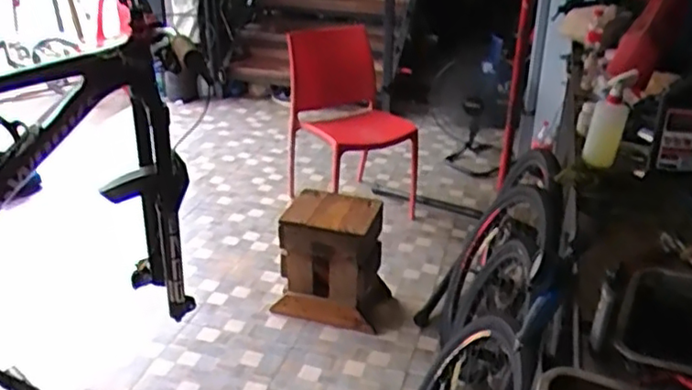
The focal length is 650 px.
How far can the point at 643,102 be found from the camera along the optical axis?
1728mm

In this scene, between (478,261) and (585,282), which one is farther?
(478,261)

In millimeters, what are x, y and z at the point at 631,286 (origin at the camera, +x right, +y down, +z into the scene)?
(448, 143, 1025)

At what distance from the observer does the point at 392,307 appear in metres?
2.428

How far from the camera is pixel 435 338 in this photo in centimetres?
227.6

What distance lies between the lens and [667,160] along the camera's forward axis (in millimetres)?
1423

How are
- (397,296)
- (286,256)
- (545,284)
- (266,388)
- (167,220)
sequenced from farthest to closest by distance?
(397,296) → (286,256) → (266,388) → (167,220) → (545,284)

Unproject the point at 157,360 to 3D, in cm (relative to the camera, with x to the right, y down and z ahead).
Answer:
(-61.7, 54.2, 213.8)

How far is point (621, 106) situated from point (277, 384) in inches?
51.34

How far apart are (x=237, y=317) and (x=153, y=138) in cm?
101.9

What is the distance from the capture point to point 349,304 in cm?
229.7

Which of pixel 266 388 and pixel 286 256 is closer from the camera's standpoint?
pixel 266 388

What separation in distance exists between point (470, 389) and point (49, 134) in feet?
4.099

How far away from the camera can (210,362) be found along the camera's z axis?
6.958ft

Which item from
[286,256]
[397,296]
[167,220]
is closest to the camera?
[167,220]

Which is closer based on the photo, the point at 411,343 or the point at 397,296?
the point at 411,343

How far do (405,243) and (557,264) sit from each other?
1.722 m

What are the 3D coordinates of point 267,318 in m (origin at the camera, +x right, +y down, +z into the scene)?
(-0.280, 0.441, 2.337)

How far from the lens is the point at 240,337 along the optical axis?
7.392ft

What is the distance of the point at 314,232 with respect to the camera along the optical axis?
2180 mm

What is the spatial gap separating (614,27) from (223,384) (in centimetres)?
177.1

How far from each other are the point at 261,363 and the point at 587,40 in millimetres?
1524

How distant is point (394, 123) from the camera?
2956 millimetres
